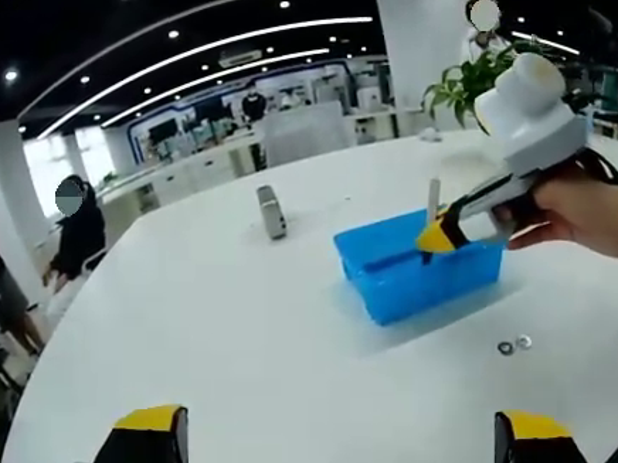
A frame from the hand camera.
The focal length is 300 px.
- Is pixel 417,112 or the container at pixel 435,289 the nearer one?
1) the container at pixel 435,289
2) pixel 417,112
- 1)
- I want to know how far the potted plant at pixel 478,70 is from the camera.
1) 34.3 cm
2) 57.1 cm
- 2)
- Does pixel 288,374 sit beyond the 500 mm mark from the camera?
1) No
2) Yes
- 1)
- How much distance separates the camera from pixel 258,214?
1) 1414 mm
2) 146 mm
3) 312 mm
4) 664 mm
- 4)
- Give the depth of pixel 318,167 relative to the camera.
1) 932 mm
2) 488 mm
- 1)
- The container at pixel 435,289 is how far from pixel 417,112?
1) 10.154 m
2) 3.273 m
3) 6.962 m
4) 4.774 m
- 2)
